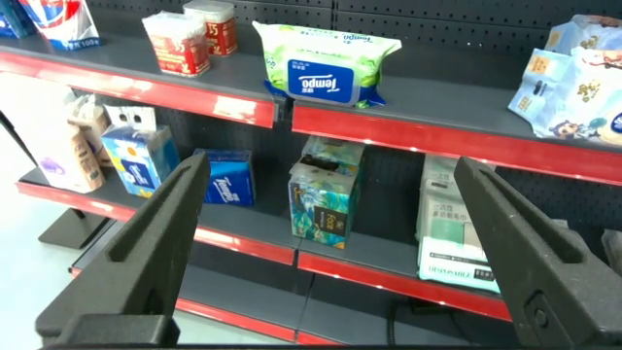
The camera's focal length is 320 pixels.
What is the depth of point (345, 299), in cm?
103.3
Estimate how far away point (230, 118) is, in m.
0.52
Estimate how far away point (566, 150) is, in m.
0.42
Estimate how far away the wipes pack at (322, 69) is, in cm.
43.3
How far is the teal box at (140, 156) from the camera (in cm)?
81.5
